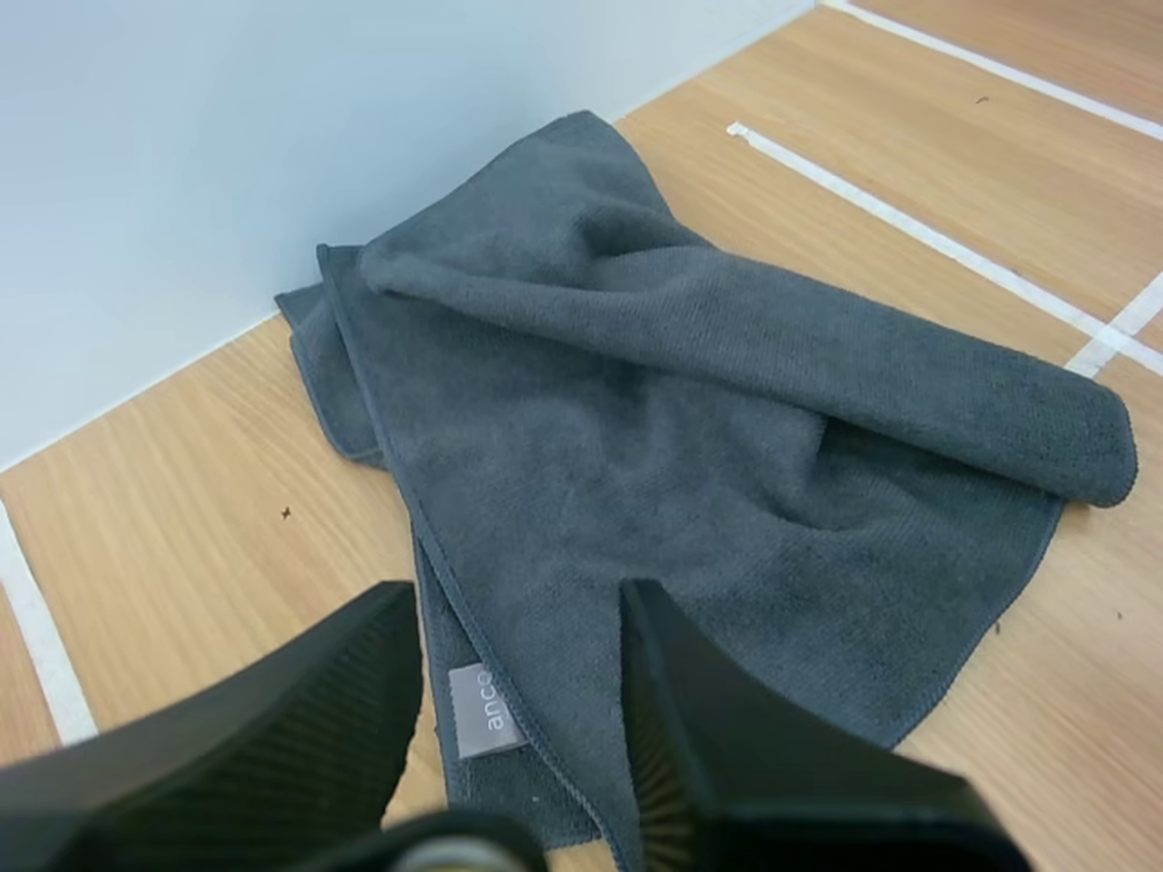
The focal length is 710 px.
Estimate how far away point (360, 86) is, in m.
0.330
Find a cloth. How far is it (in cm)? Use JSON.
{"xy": [600, 400], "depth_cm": 31.0}
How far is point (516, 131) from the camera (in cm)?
40.8
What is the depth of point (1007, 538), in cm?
27.2
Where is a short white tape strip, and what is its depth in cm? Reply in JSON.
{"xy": [69, 713], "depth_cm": 26.9}
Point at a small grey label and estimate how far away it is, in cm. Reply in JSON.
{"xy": [486, 727], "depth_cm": 24.7}
